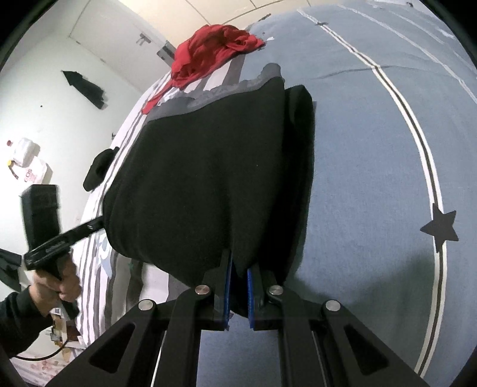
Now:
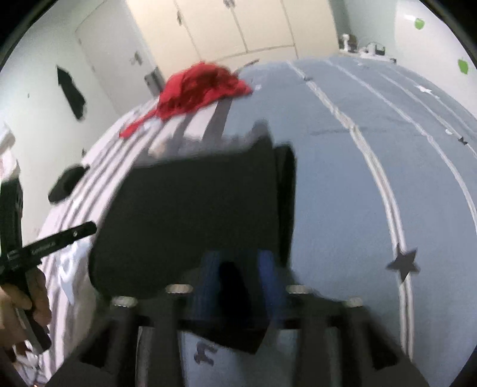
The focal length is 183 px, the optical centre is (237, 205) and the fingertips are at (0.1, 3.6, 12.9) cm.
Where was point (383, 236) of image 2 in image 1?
[417, 189]
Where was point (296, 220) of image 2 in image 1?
[315, 172]
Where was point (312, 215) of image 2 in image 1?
[336, 166]
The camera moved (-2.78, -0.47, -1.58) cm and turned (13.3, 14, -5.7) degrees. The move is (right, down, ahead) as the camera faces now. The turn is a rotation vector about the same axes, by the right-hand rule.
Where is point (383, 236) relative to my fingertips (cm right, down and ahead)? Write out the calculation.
Same point in image 1: (417, 189)
Lens distortion: too large to triangulate
Depth by eye ≈ 13.8 cm
Right of the camera ≈ 14.5 cm
Down from the camera ≈ 3.1 cm
From the fingertips = (right, down, depth) − fingertips = (14.5, 3.1, 13.8) − (0.1, 3.6, 12.9) = (14.4, -0.5, 0.9) cm
Would the fingertips close on that exact spot? no
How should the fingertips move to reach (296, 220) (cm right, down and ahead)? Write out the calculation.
Same point in image 1: (315, 172)
Lens distortion: too large to triangulate
Depth by eye ≈ 18.1 cm
Right of the camera ≈ 6.0 cm
Down from the camera ≈ 1.5 cm
From the fingertips = (right, down, depth) − fingertips = (6.0, 1.5, 18.1) − (0.1, 3.6, 12.9) = (5.9, -2.1, 5.2) cm
Would the fingertips close on that exact spot? no
